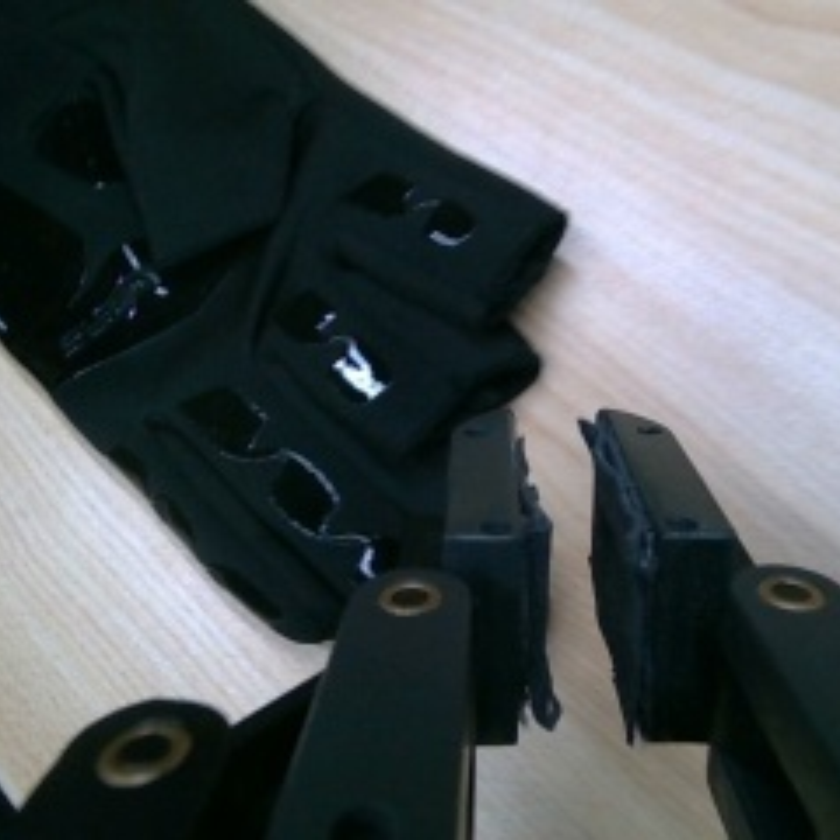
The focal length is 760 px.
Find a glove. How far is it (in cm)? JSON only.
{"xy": [250, 271], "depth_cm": 15.7}
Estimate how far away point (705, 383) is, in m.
0.146
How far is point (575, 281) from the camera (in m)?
0.159
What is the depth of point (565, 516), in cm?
14.1
